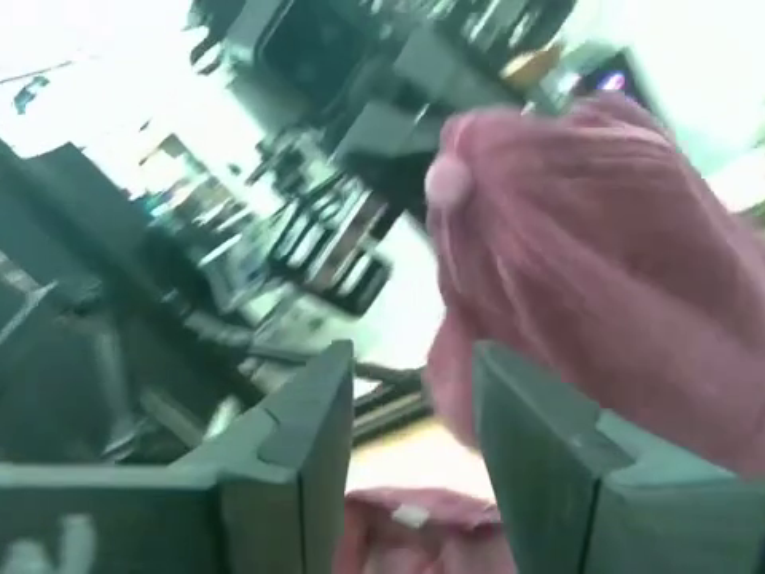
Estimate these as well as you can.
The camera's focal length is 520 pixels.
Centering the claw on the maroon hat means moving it 5.3 cm right and 1.0 cm up.
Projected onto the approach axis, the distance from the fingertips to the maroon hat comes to 3.3 cm.
